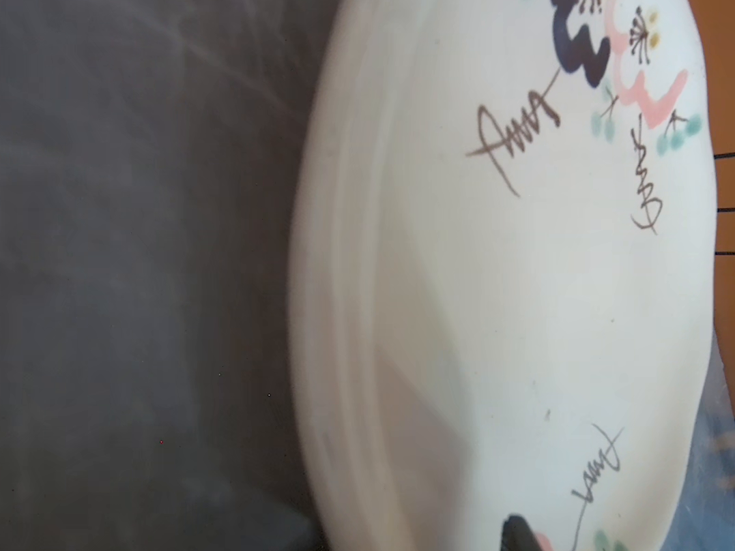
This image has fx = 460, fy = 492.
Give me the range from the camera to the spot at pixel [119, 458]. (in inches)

roughly 2.8 inches

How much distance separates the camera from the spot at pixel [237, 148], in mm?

roughly 78 millimeters

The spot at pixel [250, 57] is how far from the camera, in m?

roughly 0.079 meters

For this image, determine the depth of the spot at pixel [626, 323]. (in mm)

roughly 148 millimeters

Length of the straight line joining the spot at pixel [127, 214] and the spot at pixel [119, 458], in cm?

roughly 3.2 centimeters

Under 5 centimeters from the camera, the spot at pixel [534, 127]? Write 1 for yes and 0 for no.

0

